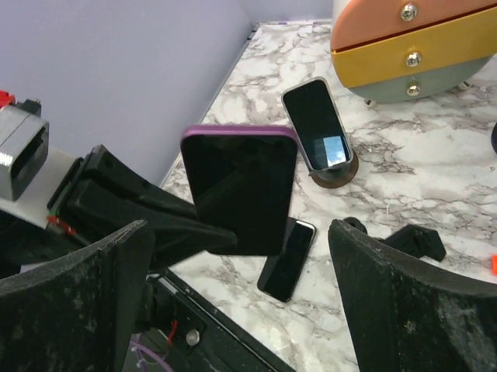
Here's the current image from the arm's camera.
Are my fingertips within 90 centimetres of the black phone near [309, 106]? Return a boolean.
true

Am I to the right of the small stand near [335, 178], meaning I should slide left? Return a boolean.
false

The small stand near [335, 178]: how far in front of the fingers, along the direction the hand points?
29.6 centimetres

